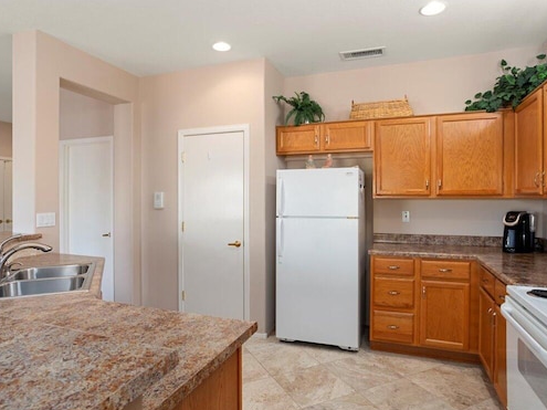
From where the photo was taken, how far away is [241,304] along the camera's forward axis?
347cm

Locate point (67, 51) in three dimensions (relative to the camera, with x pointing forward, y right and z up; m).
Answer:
(3.00, -1.76, 1.31)

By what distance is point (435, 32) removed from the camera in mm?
2853

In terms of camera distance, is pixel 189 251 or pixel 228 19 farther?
pixel 189 251

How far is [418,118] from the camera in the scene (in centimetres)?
312

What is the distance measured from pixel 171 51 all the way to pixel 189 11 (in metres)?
0.75

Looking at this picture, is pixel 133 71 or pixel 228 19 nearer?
pixel 228 19

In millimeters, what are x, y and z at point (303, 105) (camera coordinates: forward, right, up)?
(3512, 292, 981)

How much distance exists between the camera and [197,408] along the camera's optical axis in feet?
3.15

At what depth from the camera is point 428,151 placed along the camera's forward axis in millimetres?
3111

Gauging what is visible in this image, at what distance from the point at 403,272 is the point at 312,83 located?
2.13 metres

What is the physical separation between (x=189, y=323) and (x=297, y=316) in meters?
2.16

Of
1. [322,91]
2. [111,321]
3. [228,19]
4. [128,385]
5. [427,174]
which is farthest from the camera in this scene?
[322,91]

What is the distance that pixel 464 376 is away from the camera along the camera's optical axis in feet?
8.79

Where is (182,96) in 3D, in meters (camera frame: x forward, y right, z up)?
(3.66, -0.94, 1.12)

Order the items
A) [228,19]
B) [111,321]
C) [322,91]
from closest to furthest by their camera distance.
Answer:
1. [111,321]
2. [228,19]
3. [322,91]

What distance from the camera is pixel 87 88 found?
10.7 ft

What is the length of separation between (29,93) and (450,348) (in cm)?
383

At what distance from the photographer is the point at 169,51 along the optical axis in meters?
3.17

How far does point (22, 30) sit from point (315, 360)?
3.51m

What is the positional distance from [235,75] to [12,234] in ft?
7.48

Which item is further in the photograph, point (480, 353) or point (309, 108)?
point (309, 108)

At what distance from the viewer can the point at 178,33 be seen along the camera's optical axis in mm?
2841
